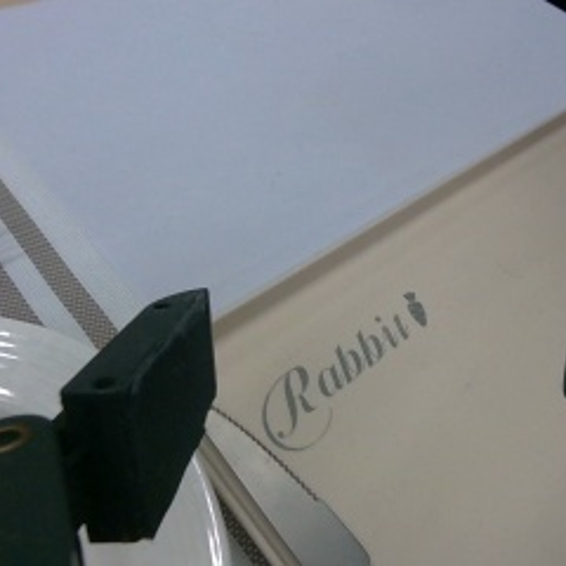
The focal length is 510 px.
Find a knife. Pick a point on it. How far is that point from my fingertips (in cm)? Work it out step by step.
Where the fingertips would meet: at (392, 317), depth ≈ 11.4 cm
Knife: at (298, 531), depth ≈ 18.9 cm
Ahead = object depth - fingertip depth = 18.9 - 11.4 = 7.5 cm
Right of the fingertips ≈ -2.8 cm
Down from the fingertips ≈ 8.4 cm
Straight-line distance = sqrt(ahead^2 + right^2 + down^2) = sqrt(7.5^2 + (-2.8)^2 + 8.4^2) = 11.6 cm
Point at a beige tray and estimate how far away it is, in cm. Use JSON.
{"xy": [442, 444], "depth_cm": 22.0}
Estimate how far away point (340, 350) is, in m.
0.24
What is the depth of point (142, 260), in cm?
25.2
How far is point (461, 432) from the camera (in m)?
0.22
